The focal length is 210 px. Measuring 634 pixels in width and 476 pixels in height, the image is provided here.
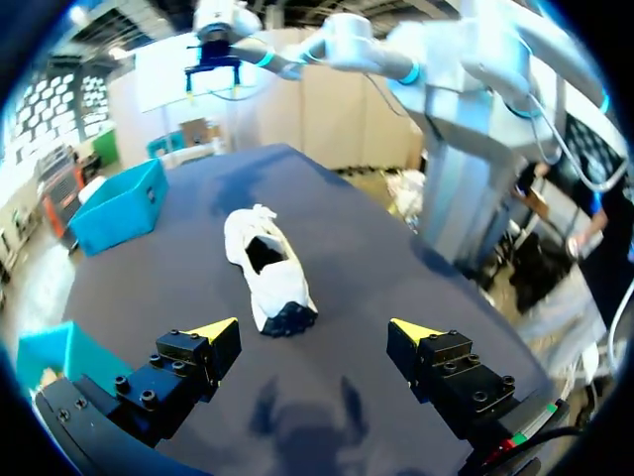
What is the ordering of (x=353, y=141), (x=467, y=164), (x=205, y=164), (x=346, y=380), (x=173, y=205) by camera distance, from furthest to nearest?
1. (x=353, y=141)
2. (x=205, y=164)
3. (x=173, y=205)
4. (x=467, y=164)
5. (x=346, y=380)

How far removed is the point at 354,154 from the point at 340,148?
0.231 m

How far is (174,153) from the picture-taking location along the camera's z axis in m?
1.476

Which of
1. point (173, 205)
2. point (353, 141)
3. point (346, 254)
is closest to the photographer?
point (346, 254)

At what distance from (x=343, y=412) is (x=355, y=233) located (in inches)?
14.36

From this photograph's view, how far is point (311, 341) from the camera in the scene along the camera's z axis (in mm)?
275

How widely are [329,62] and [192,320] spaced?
0.660m

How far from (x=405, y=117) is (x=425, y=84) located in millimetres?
2568

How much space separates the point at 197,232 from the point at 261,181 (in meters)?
0.309

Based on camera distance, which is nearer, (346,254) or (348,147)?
(346,254)

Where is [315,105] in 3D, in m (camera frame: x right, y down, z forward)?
(0.001, -1.562, 2.020)

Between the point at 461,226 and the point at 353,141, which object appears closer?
the point at 461,226

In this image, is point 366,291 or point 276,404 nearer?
point 276,404

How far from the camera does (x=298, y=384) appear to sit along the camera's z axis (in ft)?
0.736

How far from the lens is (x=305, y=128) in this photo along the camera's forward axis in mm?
2172

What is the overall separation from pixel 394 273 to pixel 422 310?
95 mm

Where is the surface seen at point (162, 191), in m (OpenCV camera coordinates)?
(-0.576, -0.193, 0.622)

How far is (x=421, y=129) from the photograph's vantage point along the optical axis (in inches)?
24.96

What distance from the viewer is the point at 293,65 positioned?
0.606 metres

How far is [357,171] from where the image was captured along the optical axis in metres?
2.783

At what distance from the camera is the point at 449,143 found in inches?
20.58

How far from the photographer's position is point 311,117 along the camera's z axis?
6.914 feet

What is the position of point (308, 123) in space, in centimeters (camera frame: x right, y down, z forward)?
(-7.9, -137.8, 214.2)
